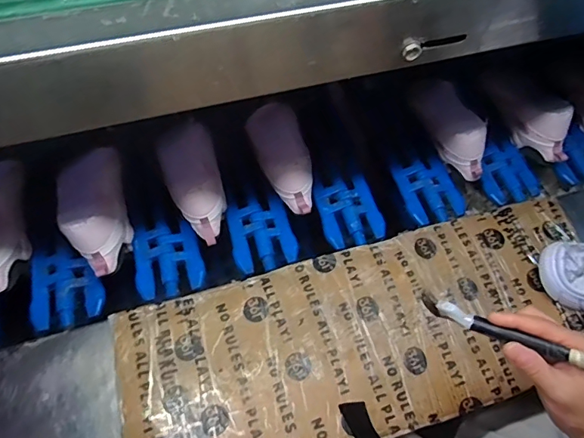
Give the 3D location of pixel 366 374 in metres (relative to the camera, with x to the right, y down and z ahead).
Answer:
(0.094, 0.195, 0.572)

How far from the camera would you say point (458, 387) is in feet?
1.852

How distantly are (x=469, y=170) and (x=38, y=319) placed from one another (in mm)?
651

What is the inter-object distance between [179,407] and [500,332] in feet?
1.227

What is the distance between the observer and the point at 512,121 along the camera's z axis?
2.491 feet

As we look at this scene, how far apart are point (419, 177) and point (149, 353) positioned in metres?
0.475

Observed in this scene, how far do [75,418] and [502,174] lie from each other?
0.707 meters

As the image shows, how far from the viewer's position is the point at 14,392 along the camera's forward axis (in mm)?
568

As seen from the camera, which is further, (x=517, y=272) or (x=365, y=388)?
(x=517, y=272)

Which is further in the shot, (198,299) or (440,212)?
(440,212)

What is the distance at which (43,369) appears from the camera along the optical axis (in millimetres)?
580

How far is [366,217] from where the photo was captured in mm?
704

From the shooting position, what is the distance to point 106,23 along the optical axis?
31.9 cm

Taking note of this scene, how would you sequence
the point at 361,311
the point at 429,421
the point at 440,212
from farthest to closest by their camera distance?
the point at 440,212 > the point at 361,311 > the point at 429,421

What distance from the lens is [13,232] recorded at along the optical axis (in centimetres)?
65.2

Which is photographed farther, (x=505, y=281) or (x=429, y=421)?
(x=505, y=281)

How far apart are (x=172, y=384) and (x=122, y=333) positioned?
9.2 centimetres

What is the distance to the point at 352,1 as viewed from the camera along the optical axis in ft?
1.089

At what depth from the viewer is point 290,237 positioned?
69.6 centimetres

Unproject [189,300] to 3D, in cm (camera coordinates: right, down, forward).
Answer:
(-13.2, 10.5, 61.2)

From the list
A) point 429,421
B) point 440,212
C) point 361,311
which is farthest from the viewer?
point 440,212

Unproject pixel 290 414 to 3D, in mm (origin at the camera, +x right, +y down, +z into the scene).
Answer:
(-1, 233, 553)

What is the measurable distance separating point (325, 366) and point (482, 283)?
0.247m
